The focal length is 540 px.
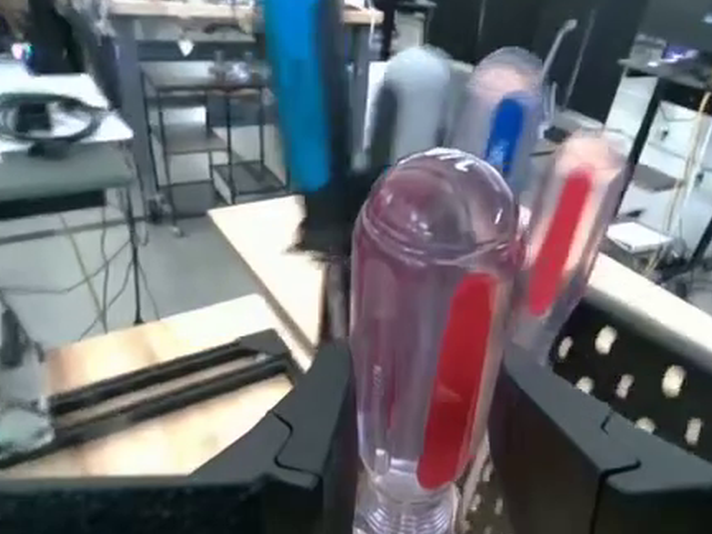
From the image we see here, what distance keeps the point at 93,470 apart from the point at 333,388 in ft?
2.023

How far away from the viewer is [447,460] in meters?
0.098

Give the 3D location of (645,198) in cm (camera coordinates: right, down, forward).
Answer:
(179.7, -42.5, 324.3)

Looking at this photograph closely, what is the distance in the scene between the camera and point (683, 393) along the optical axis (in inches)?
6.55

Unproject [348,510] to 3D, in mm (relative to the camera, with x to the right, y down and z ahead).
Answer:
(-1, 37, 81)

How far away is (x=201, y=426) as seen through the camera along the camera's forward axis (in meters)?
0.655

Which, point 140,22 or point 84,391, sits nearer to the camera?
point 84,391

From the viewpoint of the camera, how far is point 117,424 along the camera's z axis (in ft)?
2.100

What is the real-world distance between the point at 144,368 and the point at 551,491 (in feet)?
2.337

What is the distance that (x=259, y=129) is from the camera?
296.4 centimetres

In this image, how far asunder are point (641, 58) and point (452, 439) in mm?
2776

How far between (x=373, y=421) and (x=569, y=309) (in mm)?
99

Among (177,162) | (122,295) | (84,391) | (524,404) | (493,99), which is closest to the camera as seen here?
(524,404)

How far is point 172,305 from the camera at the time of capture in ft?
7.059

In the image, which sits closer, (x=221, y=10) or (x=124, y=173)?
(x=124, y=173)

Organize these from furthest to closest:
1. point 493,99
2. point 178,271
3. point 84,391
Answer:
point 178,271 > point 84,391 > point 493,99

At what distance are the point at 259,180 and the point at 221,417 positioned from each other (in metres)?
2.414

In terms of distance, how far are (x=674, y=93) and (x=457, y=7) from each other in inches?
100.95

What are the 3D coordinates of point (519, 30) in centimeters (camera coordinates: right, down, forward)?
(126.9, -182.7, 410.2)

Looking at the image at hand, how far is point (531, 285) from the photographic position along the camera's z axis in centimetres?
16.5

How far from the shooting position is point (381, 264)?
8.4 centimetres

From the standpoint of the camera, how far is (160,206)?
8.738ft

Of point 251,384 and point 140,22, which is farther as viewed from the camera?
point 140,22
